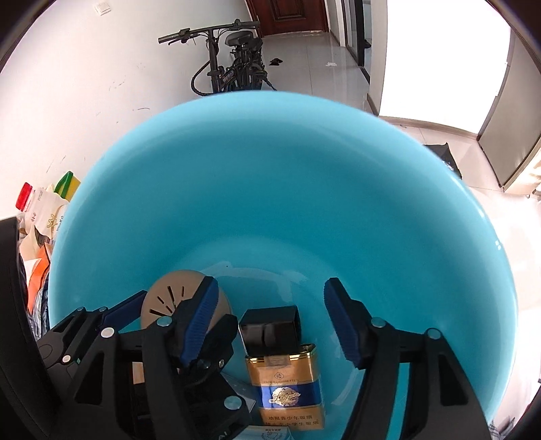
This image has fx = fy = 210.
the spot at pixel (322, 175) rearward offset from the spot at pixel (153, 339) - 21 mm
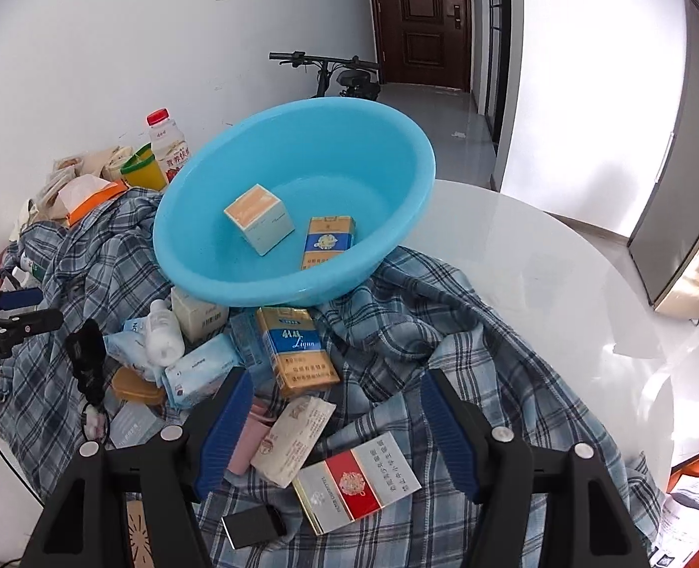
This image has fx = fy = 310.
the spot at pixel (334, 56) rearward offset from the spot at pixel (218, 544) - 1894 mm
